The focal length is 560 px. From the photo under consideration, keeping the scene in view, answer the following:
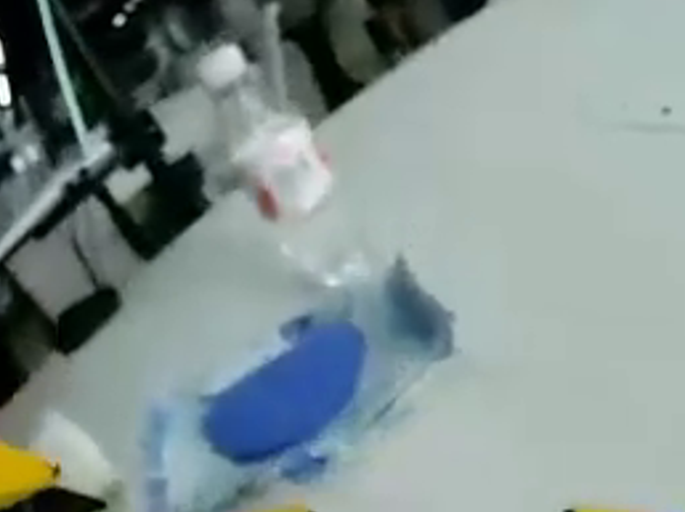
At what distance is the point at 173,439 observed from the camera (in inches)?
12.67

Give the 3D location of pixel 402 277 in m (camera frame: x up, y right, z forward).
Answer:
(-0.012, 0.034, 0.319)

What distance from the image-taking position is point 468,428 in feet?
0.768

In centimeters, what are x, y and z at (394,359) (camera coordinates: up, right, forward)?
(-5.3, 2.6, 28.6)

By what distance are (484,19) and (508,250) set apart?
65.4cm

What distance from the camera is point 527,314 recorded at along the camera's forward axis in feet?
0.891

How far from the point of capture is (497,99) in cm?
52.4

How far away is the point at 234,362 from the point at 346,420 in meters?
0.125

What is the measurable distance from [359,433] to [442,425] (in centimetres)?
4.2

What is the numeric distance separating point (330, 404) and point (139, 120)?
1.999 feet

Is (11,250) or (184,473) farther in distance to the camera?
(11,250)

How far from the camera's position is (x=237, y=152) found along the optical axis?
34.7 centimetres

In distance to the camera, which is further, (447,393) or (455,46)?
(455,46)

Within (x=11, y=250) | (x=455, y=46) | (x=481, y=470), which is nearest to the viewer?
(x=481, y=470)

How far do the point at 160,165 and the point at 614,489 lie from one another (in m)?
0.744

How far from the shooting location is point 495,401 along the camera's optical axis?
238mm

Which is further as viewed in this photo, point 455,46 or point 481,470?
point 455,46

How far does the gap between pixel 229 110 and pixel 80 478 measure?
0.248 meters

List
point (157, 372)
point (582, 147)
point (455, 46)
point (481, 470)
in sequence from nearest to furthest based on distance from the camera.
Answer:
point (481, 470) → point (582, 147) → point (157, 372) → point (455, 46)

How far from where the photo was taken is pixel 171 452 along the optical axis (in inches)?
12.29

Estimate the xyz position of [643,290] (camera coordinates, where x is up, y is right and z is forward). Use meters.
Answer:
(-0.017, 0.142, 0.239)

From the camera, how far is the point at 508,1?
0.882 m

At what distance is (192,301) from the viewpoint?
50.3cm
